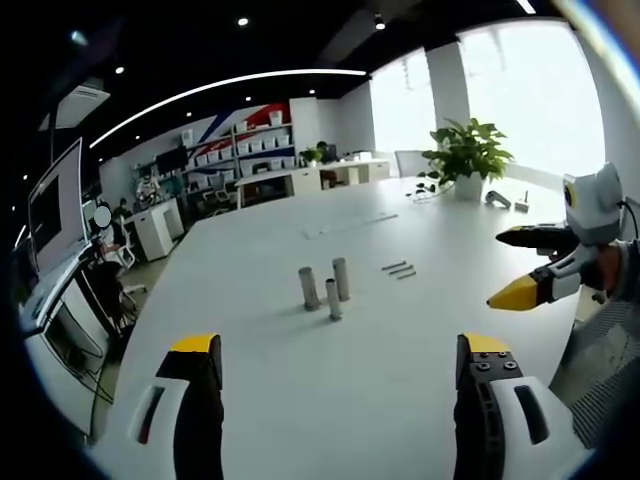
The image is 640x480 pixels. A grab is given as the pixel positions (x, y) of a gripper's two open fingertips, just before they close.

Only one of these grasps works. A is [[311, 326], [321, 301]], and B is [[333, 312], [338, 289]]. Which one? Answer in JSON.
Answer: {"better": "B", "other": "finger_hits_object"}

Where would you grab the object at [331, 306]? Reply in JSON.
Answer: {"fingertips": [[318, 300], [348, 300]]}

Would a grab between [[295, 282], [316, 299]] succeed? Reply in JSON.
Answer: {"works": true}

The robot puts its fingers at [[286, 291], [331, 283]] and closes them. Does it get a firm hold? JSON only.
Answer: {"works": true}

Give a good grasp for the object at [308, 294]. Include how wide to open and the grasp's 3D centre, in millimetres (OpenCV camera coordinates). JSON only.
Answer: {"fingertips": [[294, 291], [322, 285]], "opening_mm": 41, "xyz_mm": [-36, 63, 297]}

